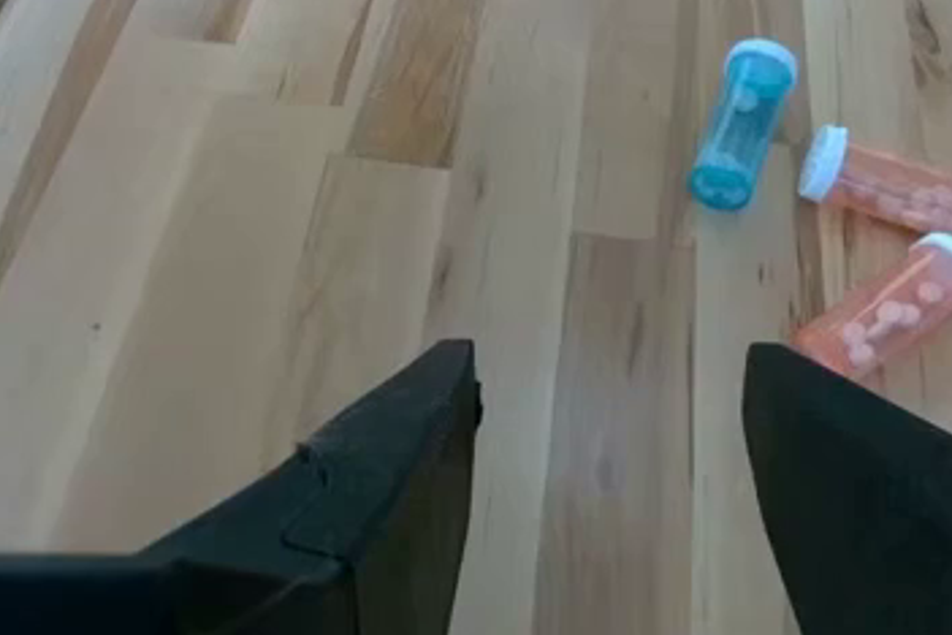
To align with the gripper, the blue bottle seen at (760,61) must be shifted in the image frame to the left.
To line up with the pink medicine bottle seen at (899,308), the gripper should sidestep right.
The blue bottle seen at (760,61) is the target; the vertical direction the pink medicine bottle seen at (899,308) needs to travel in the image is up.
